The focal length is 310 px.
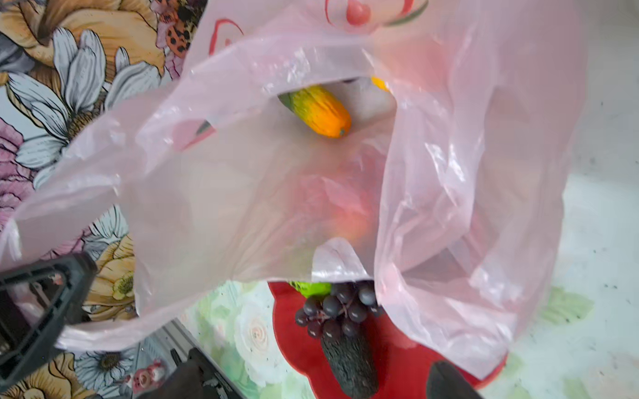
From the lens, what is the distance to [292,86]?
19.2 centimetres

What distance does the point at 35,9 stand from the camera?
438mm

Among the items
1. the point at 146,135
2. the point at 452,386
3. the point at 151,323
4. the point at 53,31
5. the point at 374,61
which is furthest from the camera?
the point at 53,31

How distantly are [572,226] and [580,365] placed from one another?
100 mm

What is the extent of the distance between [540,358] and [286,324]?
0.247 meters

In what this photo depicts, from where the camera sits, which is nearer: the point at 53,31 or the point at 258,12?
the point at 258,12

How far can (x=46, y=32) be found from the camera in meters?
0.453

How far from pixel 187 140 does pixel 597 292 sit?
317mm

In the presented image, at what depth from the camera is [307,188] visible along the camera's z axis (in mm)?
301

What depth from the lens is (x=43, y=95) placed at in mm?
470

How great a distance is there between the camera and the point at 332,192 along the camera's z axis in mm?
287

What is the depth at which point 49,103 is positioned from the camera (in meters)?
0.478

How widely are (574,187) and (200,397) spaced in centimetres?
29.0

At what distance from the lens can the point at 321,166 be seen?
0.319 meters

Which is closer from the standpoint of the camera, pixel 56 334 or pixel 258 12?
pixel 56 334

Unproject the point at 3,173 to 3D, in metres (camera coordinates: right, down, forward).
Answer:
(-0.477, -0.037, 0.459)

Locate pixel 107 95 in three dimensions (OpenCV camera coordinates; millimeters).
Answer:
(-369, -169, 534)

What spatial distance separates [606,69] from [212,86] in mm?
286

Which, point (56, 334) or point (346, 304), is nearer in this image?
point (56, 334)

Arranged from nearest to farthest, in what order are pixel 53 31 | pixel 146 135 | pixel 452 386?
pixel 452 386
pixel 146 135
pixel 53 31

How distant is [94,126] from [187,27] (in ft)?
1.654

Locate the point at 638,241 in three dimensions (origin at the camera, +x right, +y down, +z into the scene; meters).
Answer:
(0.227, 0.028, 0.227)

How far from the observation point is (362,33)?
0.167m
